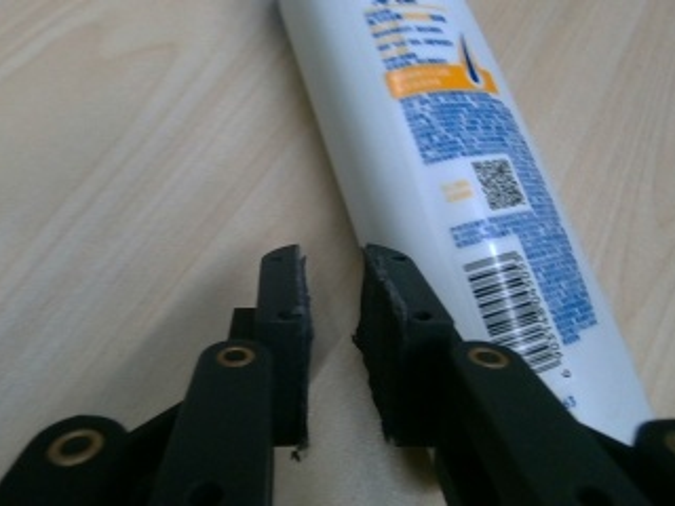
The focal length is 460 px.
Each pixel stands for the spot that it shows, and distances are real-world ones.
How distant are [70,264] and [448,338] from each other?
0.095 metres

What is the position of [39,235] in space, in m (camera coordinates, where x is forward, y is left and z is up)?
(0.112, 0.078, 0.005)

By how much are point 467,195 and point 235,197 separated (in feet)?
0.209

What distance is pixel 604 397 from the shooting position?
0.094 m

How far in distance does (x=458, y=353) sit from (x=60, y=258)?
0.100 metres

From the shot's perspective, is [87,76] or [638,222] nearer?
[87,76]

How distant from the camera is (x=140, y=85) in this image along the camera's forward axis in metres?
0.131

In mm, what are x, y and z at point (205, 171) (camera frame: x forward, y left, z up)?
(130, 39, 24)

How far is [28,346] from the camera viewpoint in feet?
0.342

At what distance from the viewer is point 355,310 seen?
0.431 feet

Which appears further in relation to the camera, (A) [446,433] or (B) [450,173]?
(B) [450,173]

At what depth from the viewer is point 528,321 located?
0.102 meters

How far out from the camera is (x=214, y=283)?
0.122 meters

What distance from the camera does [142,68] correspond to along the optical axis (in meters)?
0.133

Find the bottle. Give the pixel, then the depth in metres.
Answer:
(469, 180), 0.108 metres

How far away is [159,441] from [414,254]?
0.220ft

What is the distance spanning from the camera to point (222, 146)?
134 mm

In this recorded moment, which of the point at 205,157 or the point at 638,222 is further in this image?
the point at 638,222
